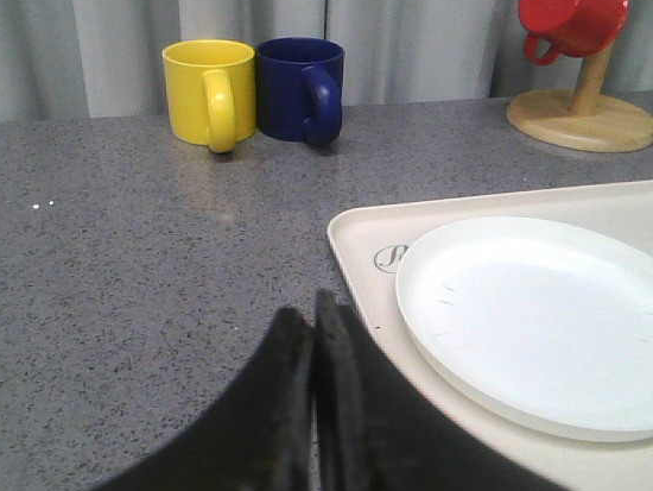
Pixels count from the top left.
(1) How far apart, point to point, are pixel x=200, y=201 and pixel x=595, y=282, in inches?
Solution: Straight line: 11.8 inches.
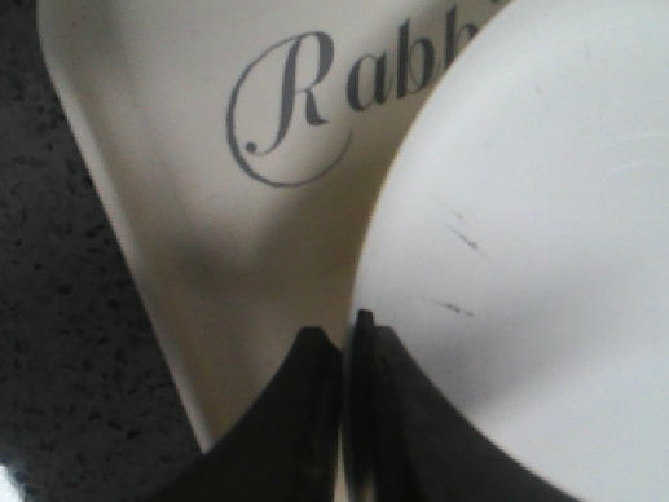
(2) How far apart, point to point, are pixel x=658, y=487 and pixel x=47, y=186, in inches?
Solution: Straight line: 6.8 inches.
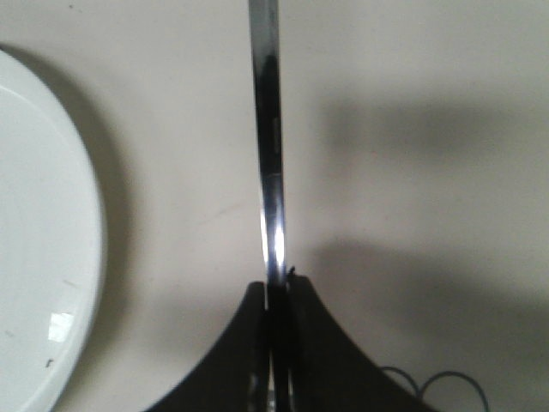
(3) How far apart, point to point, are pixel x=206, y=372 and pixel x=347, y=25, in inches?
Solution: Straight line: 5.8 inches.
